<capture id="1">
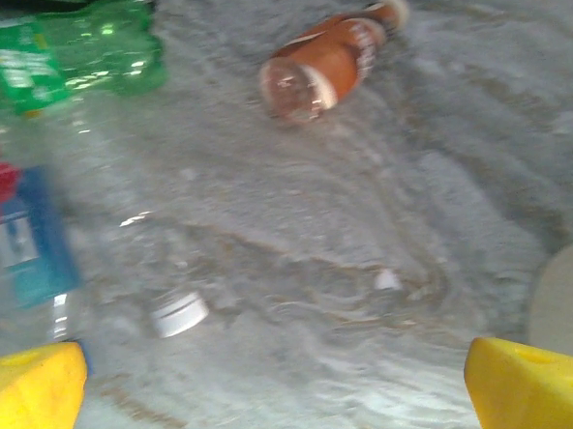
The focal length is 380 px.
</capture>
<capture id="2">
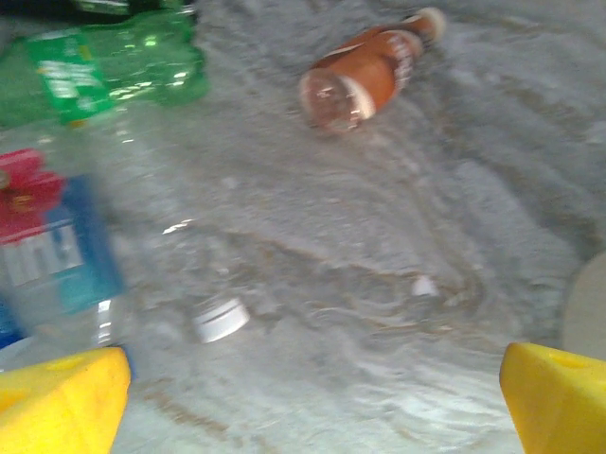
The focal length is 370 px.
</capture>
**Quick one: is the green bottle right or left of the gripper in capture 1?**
left

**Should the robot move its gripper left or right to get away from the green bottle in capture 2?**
right

